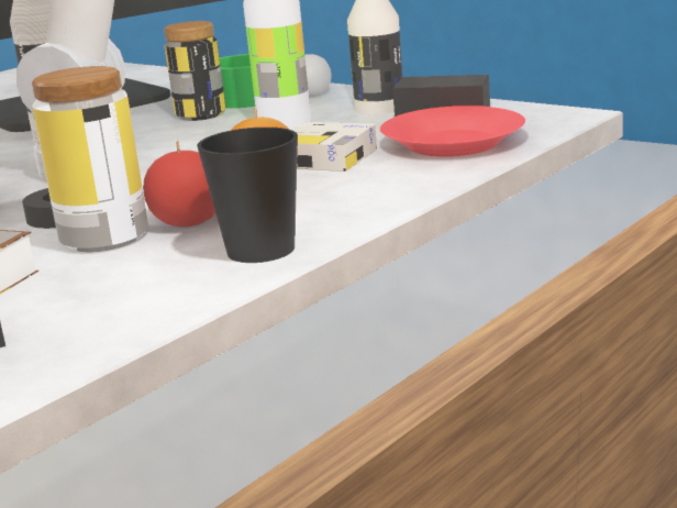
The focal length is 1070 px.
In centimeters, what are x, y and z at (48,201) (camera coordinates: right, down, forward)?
(-25.2, -4.6, 93.9)

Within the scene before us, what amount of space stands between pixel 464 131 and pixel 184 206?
0.353 metres

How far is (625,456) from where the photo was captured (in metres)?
0.422

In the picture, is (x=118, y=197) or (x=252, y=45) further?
(x=252, y=45)

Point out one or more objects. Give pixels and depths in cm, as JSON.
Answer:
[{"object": "box", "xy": [440, 92], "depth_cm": 112.9}, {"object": "cup", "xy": [253, 190], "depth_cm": 78.0}]

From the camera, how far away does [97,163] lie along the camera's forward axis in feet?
2.735

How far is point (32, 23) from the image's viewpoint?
3.754 ft

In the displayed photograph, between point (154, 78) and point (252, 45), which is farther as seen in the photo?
point (154, 78)

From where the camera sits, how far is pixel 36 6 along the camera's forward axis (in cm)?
114.4

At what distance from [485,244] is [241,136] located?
6.436 ft

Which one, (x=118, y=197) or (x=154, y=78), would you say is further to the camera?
(x=154, y=78)

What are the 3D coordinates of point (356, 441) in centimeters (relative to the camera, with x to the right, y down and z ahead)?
(0.5, 5.2, 29.7)

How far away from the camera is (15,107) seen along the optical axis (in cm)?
136.9

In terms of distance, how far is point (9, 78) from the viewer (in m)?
1.617

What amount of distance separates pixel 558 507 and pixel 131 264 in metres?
0.514

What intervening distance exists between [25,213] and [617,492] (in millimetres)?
660

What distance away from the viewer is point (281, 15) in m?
1.124

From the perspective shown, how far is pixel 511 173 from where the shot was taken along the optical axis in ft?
3.221
